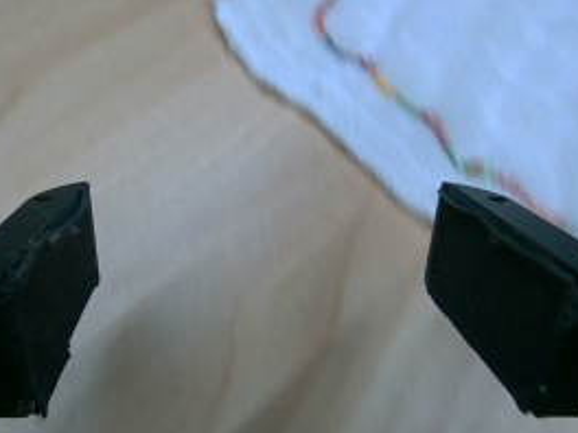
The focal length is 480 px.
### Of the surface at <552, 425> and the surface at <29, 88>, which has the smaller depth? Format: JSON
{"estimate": "surface at <552, 425>"}

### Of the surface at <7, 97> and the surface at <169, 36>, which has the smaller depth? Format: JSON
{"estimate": "surface at <7, 97>"}

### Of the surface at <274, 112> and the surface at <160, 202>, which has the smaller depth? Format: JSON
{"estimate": "surface at <160, 202>"}

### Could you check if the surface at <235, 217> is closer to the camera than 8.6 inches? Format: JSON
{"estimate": true}

